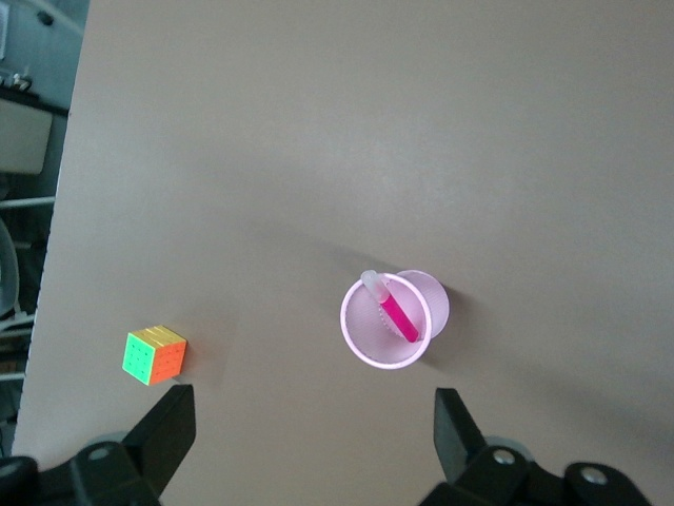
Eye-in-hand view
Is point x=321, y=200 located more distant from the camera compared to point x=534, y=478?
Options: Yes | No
Yes
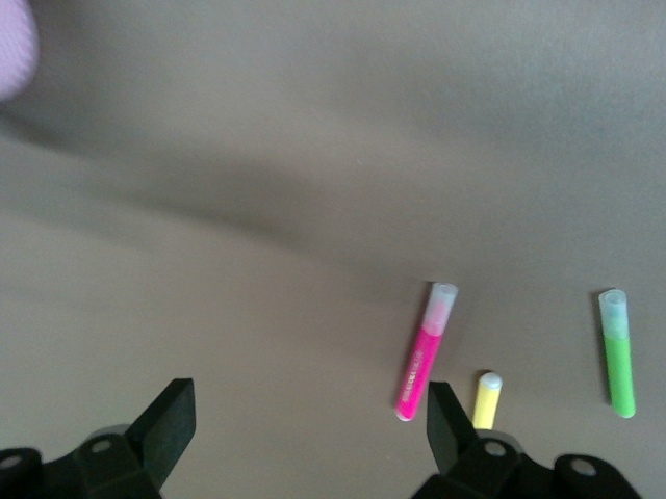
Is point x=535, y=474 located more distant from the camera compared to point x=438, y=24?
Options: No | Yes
No
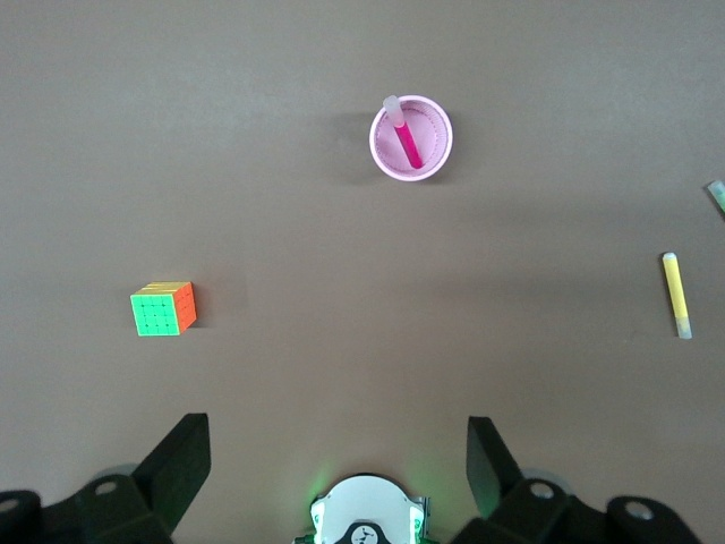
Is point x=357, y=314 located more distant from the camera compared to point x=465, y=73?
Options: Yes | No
Yes
